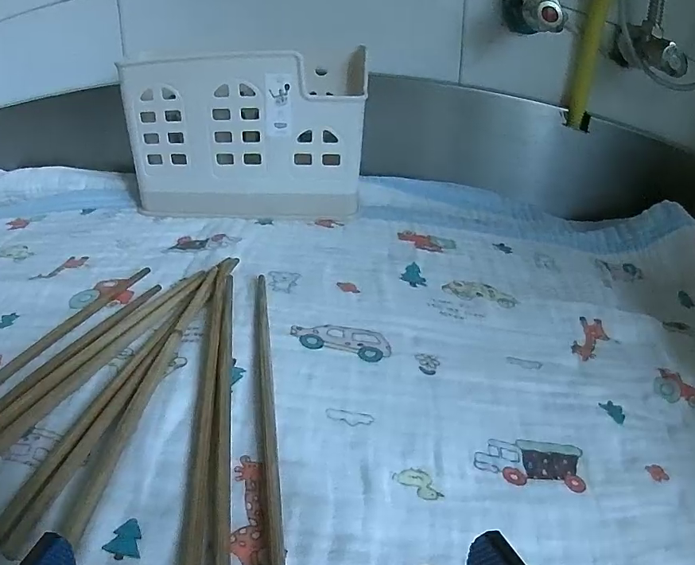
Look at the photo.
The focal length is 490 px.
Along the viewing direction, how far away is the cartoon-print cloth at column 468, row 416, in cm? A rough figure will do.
About 23 centimetres
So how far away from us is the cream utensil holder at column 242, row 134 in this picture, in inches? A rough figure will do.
About 14 inches
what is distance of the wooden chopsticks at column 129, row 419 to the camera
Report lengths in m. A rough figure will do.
About 0.20 metres
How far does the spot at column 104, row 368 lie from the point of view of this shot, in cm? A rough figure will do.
About 24 centimetres
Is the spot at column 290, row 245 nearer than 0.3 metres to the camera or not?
No
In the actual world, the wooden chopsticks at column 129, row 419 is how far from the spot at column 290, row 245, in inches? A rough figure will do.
About 8 inches
